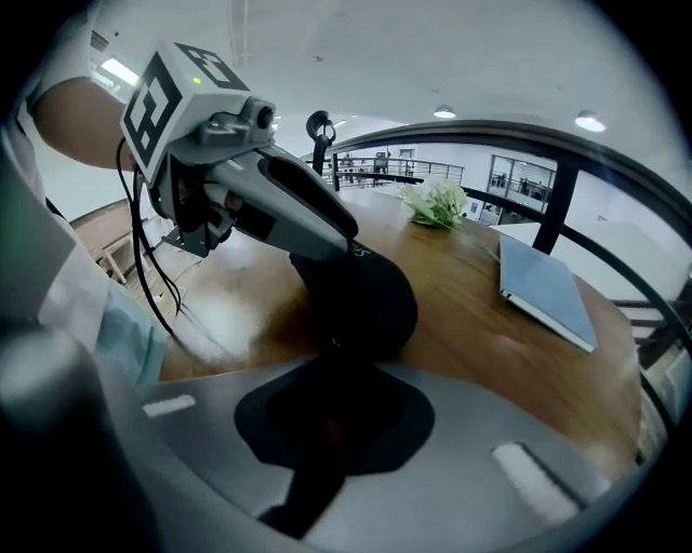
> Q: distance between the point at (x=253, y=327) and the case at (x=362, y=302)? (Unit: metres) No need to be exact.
0.11 m.
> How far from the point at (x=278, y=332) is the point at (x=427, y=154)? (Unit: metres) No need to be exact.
6.52 m.
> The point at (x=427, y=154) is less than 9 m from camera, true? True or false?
True.
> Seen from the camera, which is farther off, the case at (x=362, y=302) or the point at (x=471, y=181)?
The point at (x=471, y=181).
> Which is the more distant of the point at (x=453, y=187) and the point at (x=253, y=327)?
The point at (x=453, y=187).
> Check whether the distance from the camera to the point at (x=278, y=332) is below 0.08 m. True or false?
False.
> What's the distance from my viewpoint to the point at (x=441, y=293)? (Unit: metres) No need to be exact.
0.16 m.
